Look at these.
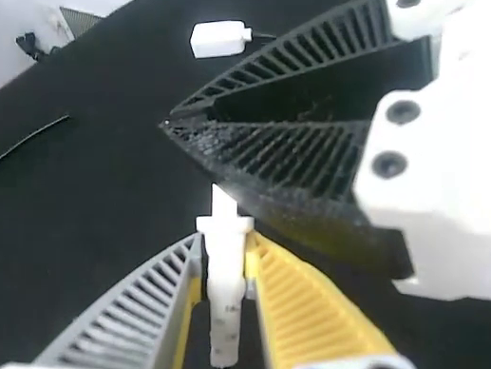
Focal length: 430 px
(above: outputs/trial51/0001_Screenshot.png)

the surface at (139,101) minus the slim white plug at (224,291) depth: 11.8 in
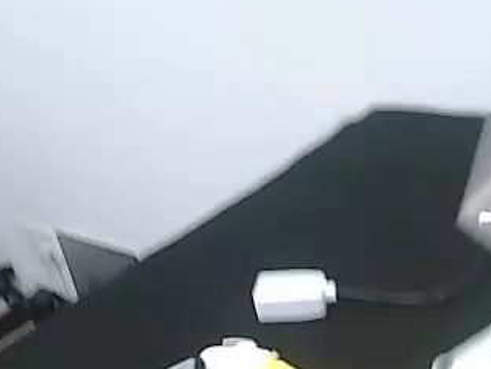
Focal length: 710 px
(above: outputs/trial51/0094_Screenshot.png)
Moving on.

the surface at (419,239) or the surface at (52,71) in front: the surface at (419,239)
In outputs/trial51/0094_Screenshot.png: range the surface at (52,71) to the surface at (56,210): 14.0 in
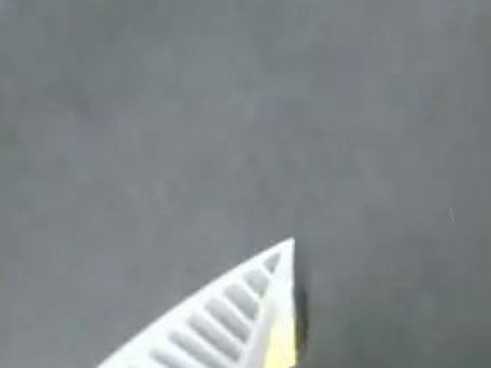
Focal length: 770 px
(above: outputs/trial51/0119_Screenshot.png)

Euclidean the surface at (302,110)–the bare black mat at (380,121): 1.0 in
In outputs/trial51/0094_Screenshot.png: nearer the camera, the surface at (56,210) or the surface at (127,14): the surface at (127,14)
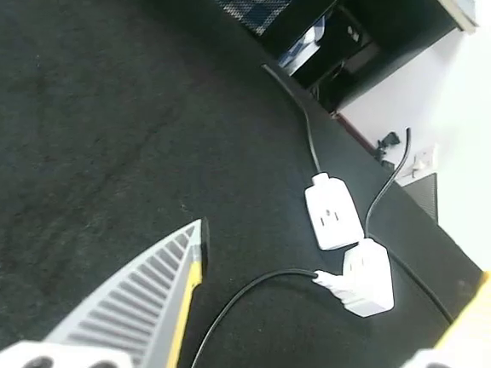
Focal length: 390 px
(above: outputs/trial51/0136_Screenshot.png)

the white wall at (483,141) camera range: 44.3 in
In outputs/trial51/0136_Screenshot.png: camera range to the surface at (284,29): 18.4 in
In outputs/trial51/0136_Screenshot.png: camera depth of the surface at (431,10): 44.7 in
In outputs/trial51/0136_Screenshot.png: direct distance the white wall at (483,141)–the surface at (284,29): 35.8 in
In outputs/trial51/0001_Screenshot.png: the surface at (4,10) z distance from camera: 56.1 in
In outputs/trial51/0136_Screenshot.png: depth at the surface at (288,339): 9.5 in
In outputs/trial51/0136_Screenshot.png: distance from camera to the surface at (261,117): 12.4 in
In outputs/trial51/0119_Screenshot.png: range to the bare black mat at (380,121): 9.7 in
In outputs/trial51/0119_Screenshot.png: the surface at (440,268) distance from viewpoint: 10.4 in
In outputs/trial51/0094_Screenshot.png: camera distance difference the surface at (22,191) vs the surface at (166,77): 19.3 in
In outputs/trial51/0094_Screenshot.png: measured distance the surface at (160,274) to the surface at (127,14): 25.5 in
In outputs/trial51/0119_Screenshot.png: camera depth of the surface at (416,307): 10.6 in
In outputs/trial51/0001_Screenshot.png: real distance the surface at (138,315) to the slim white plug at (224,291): 1.3 in
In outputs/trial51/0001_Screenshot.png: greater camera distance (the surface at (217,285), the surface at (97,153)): the surface at (97,153)
